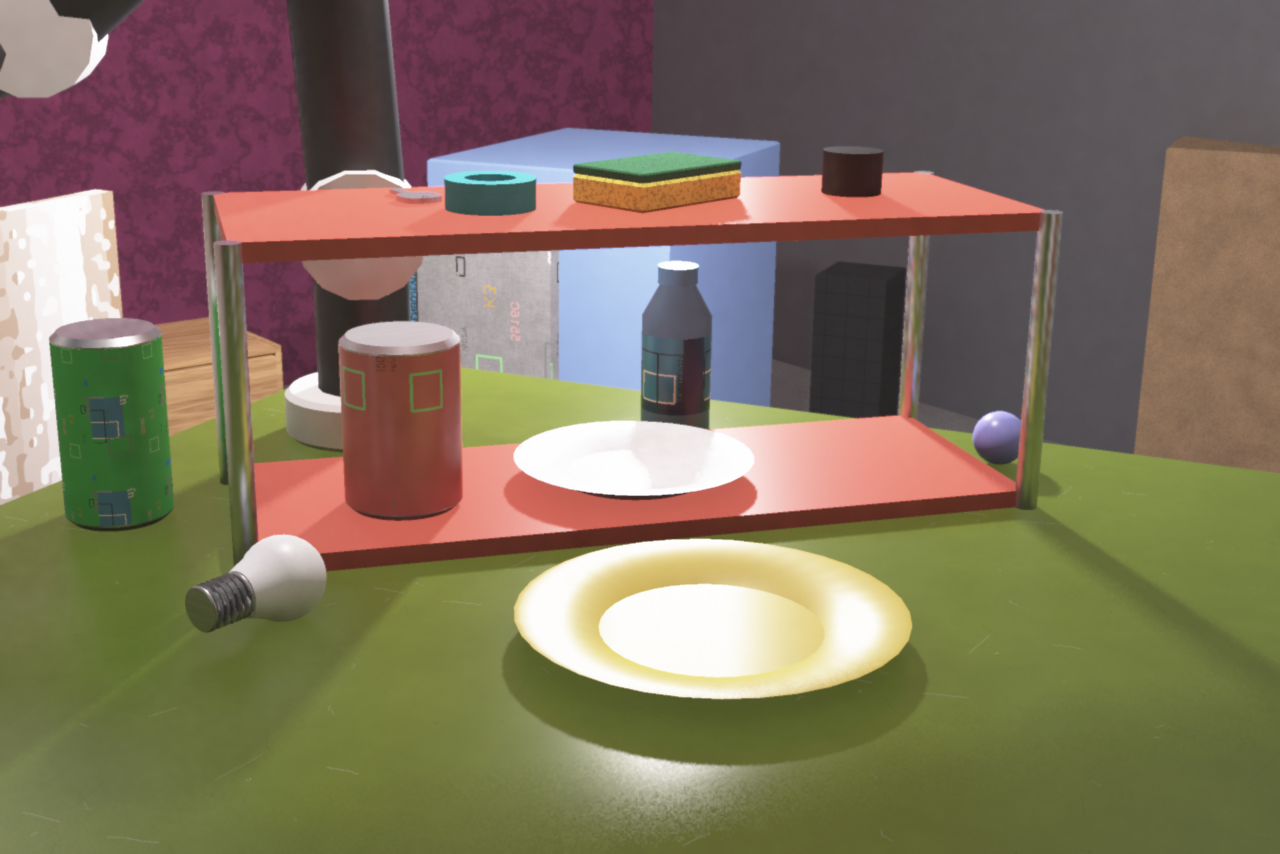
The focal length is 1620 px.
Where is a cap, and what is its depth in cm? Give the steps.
Location: (852, 171)
Edge pixels: (822, 170), (882, 173)
Size in pixels = √((882 - 822)² + (173 - 170)²) = 60 px
Physical size ≈ 4.0 cm
Depth = focal length × physical size / size in pixels = 1620 × 4.0 / 60 = 108.0 cm
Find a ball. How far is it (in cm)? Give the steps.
Location: (997, 438)
Edge pixels: (997, 412), (997, 464)
Size in pixels = 464 - 412 = 52 px
Physical size ≈ 3.7 cm
Depth = focal length × physical size / size in pixels = 1620 × 3.7 / 52 = 115.3 cm
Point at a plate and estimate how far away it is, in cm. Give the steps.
Location: (712, 619)
Edge pixels: (514, 610), (911, 627)
Size in pixels = √((911 - 514)² + (627 - 610)²) = 397 px
Physical size ≈ 20.9 cm
Depth = focal length × physical size / size in pixels = 1620 × 20.9 / 397 = 85.3 cm
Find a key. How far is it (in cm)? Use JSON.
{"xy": [416, 196], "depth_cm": 101.8}
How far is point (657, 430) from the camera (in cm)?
114.4
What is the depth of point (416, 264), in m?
1.139
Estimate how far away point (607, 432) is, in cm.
114.0
